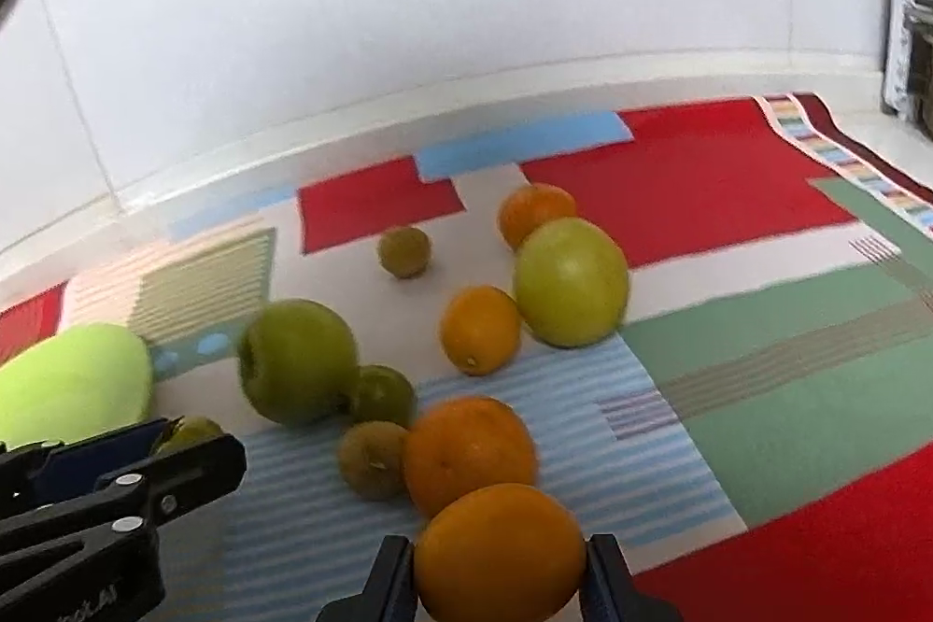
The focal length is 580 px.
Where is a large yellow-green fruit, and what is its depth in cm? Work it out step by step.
Position in the image: (570, 265)
Opposite edges: (571, 218), (571, 346)
Size in the image = 346 − 218 = 128 px
Real size ≈ 5.2 cm
Depth = focal length × real size / size in the image = 580 × 5.2 / 128 = 23.6 cm
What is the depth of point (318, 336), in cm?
20.5
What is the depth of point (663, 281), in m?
0.27
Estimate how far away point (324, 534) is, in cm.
18.7
